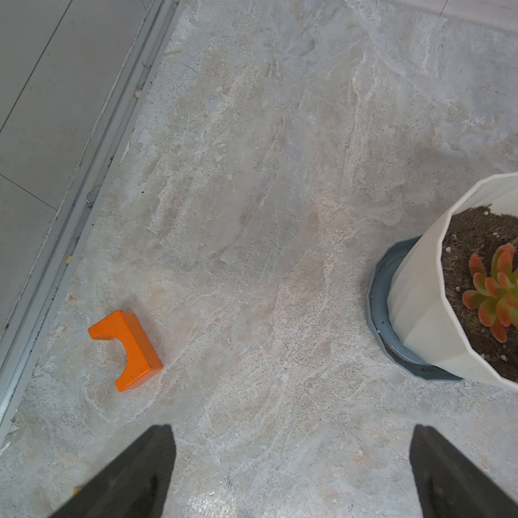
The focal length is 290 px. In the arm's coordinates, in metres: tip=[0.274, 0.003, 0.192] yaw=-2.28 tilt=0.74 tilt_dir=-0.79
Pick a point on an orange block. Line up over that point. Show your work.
Orange block: pixel (119, 326)
Where the gripper would land: (279, 385)
Offset right in the picture ~ -0.142 m
Offset up in the picture ~ 0.048 m
Picture right, in the arm's axes = (cos(yaw), sin(yaw)) = (cos(-2.28), sin(-2.28)) = (-0.651, -0.759)
Picture up, in the arm's axes = (-sin(yaw), cos(yaw)) = (0.759, -0.651)
Move = offset right * picture right + offset up * picture up = -0.142 * (-0.651, -0.759) + 0.048 * (0.759, -0.651) = (0.129, 0.077) m
Target = tip + move = (0.274, 0.003) + (0.129, 0.077) = (0.403, 0.080) m
Length of the move = sqrt(0.129**2 + 0.077**2) = 0.150 m
Lined up before moving (within 0.02 m)? 0.150 >= 0.02, so no
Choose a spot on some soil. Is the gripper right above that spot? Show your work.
Soil: pixel (482, 231)
Where the gripper would land: (279, 385)
Offset right in the picture ~ 0.158 m
Offset up in the picture ~ 0.113 m
Picture right, in the arm's axes = (cos(yaw), sin(yaw)) = (cos(-2.28), sin(-2.28)) = (-0.651, -0.759)
Picture up, in the arm's axes = (-sin(yaw), cos(yaw)) = (0.759, -0.651)
Move = offset right * picture right + offset up * picture up = 0.158 * (-0.651, -0.759) + 0.113 * (0.759, -0.651) = (-0.017, -0.193) m
Target = tip + move = (0.274, 0.003) + (-0.017, -0.193) = (0.257, -0.190) m
Length of the move = sqrt((-0.017)**2 + (-0.193)**2) = 0.194 m
Lined up (within 0.02 m)? 0.194 >= 0.02, so no
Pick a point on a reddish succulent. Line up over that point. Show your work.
Reddish succulent: pixel (510, 297)
Where the gripper would land: (279, 385)
Offset right in the picture ~ 0.159 m
Offset up in the picture ~ 0.061 m
Picture right, in the arm's axes = (cos(yaw), sin(yaw)) = (cos(-2.28), sin(-2.28)) = (-0.651, -0.759)
Picture up, in the arm's axes = (-sin(yaw), cos(yaw)) = (0.759, -0.651)
Move = offset right * picture right + offset up * picture up = 0.159 * (-0.651, -0.759) + 0.061 * (0.759, -0.651) = (-0.057, -0.160) m
Target = tip + move = (0.274, 0.003) + (-0.057, -0.160) = (0.217, -0.157) m
Length of the move = sqrt((-0.057)**2 + (-0.160)**2) = 0.170 m
Lined up before moving (within 0.02 m)? 0.170 >= 0.02, so no
